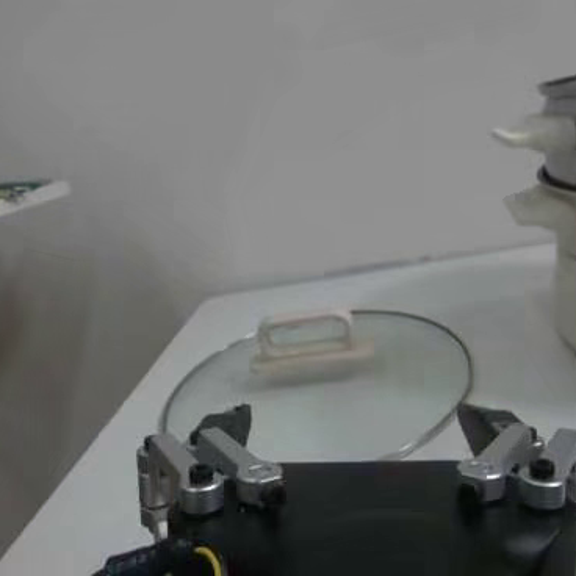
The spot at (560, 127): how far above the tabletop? 8 in
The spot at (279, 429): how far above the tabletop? 0 in
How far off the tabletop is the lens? 10 in
